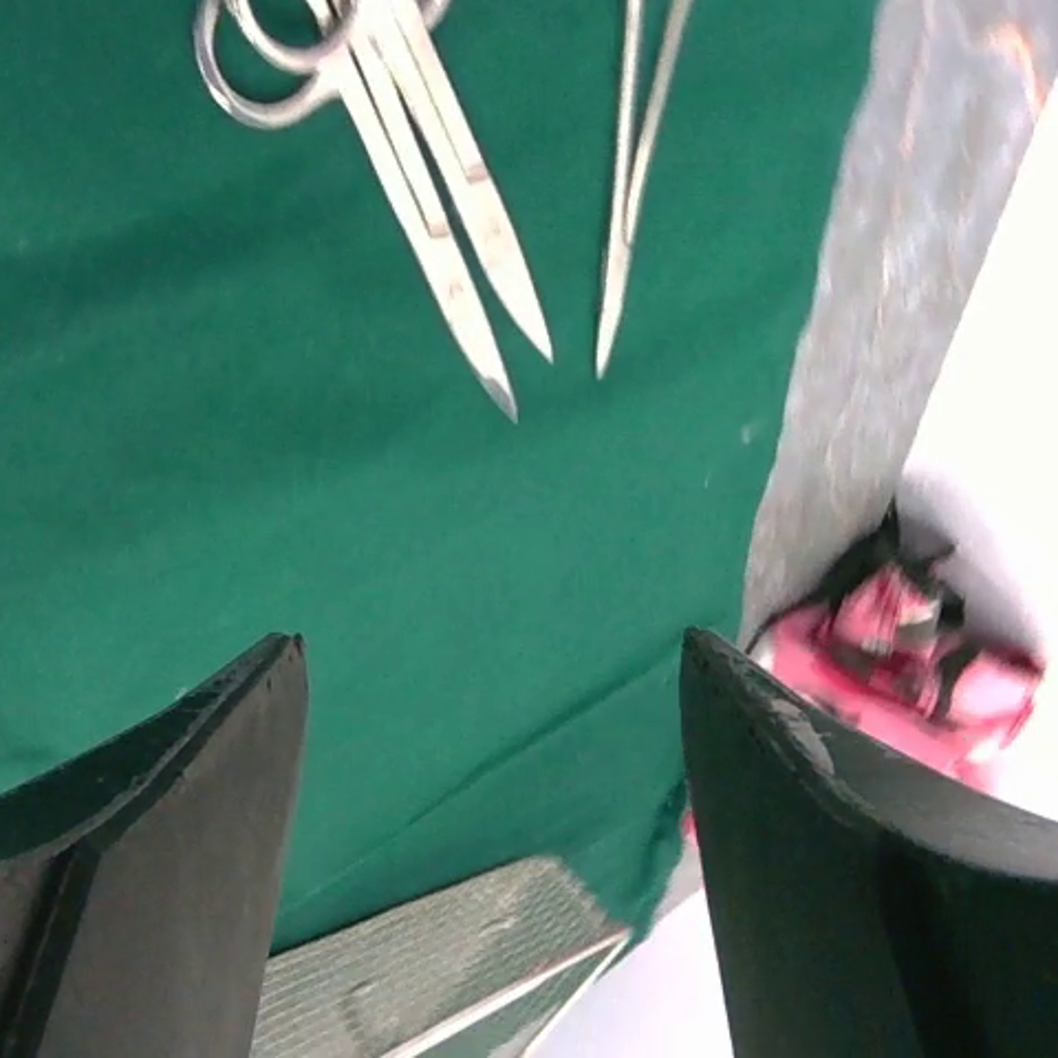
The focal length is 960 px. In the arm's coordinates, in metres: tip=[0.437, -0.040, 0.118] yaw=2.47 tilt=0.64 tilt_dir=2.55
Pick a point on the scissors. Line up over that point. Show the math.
Scissors: pixel (366, 67)
Where the gripper would land: (215, 345)
Offset right in the picture ≈ 0.042 m
Offset up in the picture ≈ 0.049 m
Picture right, in the arm's axes = (cos(yaw), sin(yaw)) = (cos(2.47), sin(2.47)) = (-0.783, 0.622)
Picture up, in the arm's axes = (-sin(yaw), cos(yaw)) = (-0.622, -0.783)
Move = offset right * picture right + offset up * picture up = 0.042 * (-0.783, 0.622) + 0.049 * (-0.622, -0.783) = (-0.063, -0.012) m
Goal = tip + move = (0.437, -0.040) + (-0.063, -0.012) = (0.374, -0.052) m
Distance to move = sqrt((-0.063)^2 + (-0.012)^2) = 0.064 m
Lined up before moving (within 0.02 m)? 0.064 >= 0.02, so no
